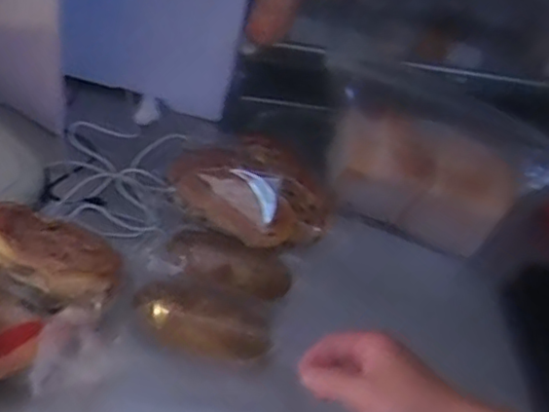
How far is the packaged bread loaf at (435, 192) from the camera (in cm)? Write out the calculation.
Edges: (333, 138), (508, 214)
Physical size ~ 23.9 cm
Size in the image = sqrt((508 - 333)**2 + (214 - 138)**2) = 191 px
Focal length ~ 630 px
Depth = focal length * physical size / size in the image = 630 * 23.9 / 191 = 78.8 cm
